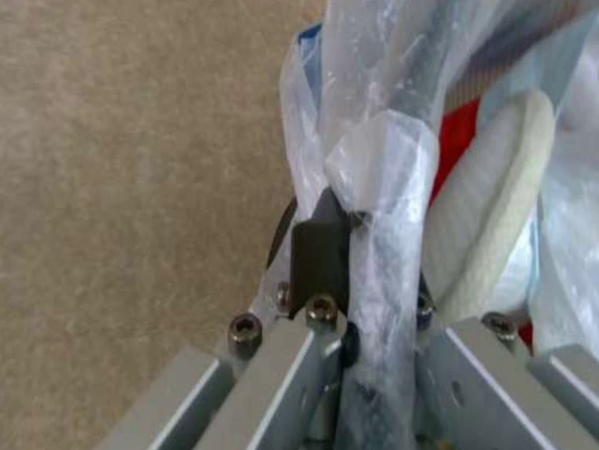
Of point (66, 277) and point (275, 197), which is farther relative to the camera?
point (275, 197)

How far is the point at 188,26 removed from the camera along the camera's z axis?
44.9 cm

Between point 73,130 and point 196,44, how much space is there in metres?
0.15

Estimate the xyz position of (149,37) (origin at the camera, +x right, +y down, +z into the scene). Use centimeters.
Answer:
(-17.1, -16.0, 43.4)

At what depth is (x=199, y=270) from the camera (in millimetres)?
390

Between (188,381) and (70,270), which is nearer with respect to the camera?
(188,381)

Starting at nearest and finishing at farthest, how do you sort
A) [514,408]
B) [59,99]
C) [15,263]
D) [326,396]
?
[514,408]
[326,396]
[15,263]
[59,99]

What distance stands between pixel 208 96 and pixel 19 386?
0.27 meters

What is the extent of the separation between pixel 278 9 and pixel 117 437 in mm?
479

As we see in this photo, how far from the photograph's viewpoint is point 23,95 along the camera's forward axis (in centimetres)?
38.8

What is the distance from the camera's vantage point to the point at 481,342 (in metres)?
0.09

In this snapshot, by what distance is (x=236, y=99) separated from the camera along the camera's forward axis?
0.44 metres

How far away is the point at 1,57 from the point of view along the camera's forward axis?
1.285 ft

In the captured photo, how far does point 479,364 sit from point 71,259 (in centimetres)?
37.9

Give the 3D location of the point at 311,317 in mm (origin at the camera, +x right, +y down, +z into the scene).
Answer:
(3, 18, 98)

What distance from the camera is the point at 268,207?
1.391ft

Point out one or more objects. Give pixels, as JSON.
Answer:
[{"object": "white slipper", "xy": [492, 206]}]

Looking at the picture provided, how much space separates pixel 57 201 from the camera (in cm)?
37.0
